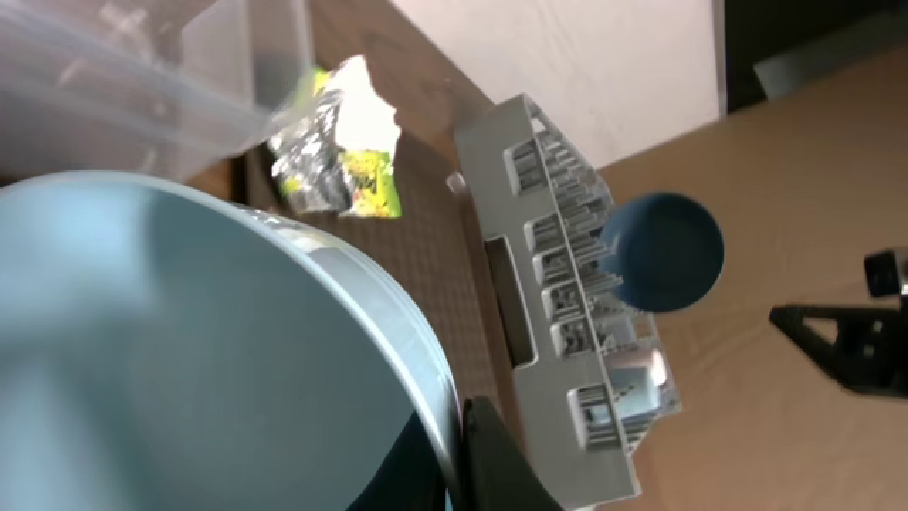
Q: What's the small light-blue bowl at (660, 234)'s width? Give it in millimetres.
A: 170 millimetres.
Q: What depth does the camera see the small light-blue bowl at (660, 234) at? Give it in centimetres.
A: 79.7 centimetres.
